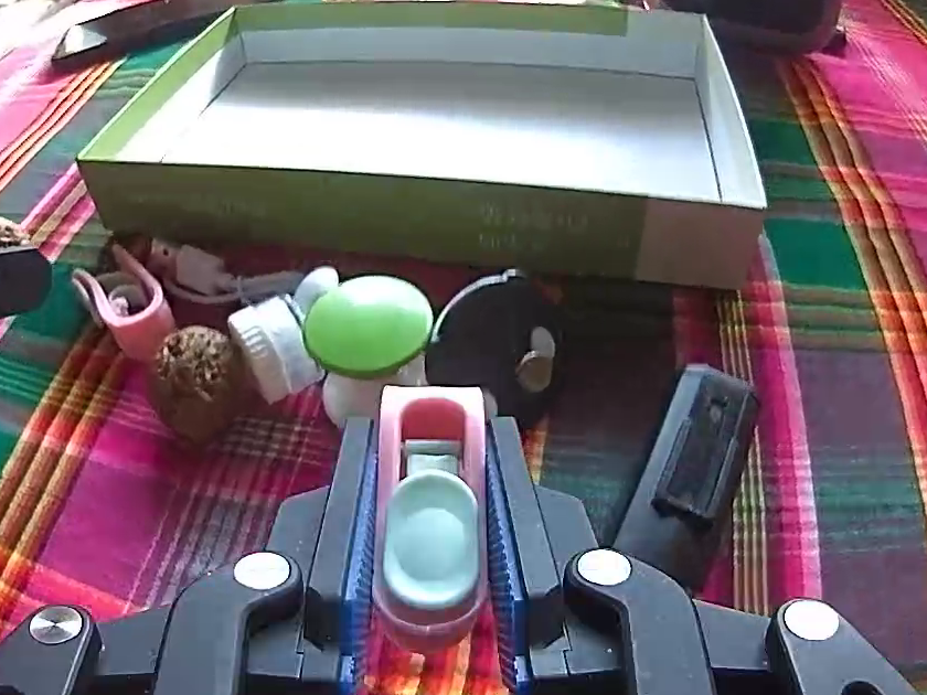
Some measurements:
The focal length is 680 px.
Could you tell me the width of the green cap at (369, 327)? ~32 millimetres
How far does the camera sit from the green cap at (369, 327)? ~169 millimetres
